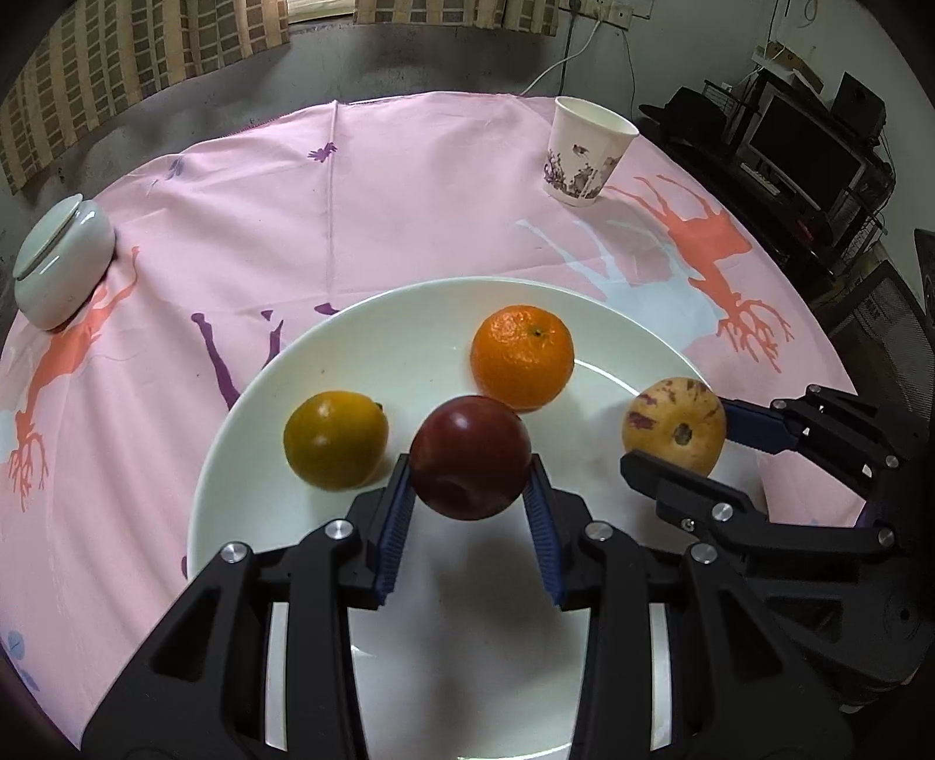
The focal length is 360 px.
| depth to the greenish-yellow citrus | 12.0cm |
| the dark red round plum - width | 3.8cm |
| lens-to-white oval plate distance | 12.0cm |
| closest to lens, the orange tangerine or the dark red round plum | The dark red round plum |
